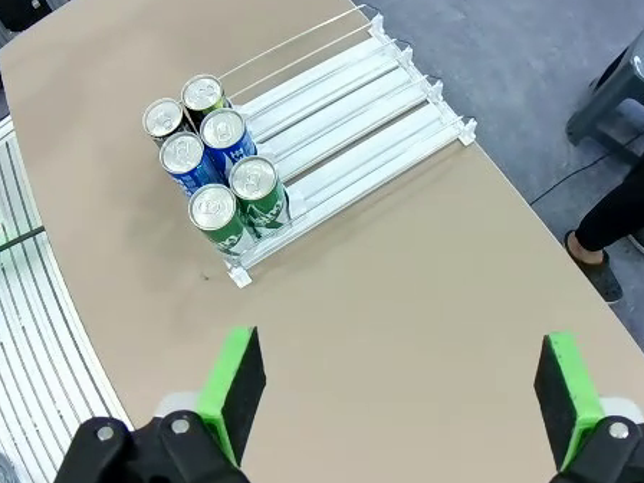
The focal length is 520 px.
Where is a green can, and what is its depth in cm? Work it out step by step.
Pixel: (256, 184)
Edges: (240, 203), (281, 183)
Apparent span = sqrt((281 - 240)**2 + (203 - 183)**2) = 46 px
Physical span ~ 4.9 cm
Distance = focal length * physical span / apparent span = 520 * 4.9 / 46 = 55.4 cm
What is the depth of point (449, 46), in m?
1.864
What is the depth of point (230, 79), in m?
0.743
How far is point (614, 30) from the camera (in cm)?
196.1
